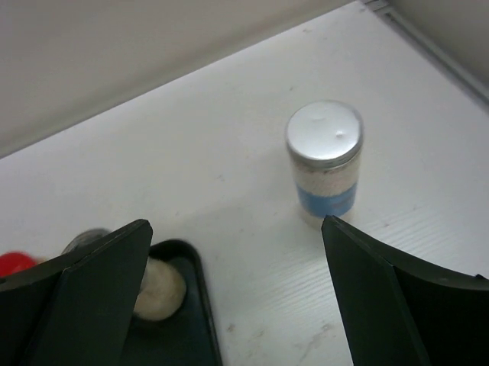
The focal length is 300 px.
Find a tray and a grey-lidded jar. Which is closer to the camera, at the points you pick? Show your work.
Tray: pixel (182, 339), depth ≈ 32.1 cm
Grey-lidded jar: pixel (325, 131), depth ≈ 22.6 cm
Depths: 22.6 < 32.1
Answer: grey-lidded jar
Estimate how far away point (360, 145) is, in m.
0.22
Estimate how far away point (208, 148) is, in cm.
44.5
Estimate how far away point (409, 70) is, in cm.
42.5
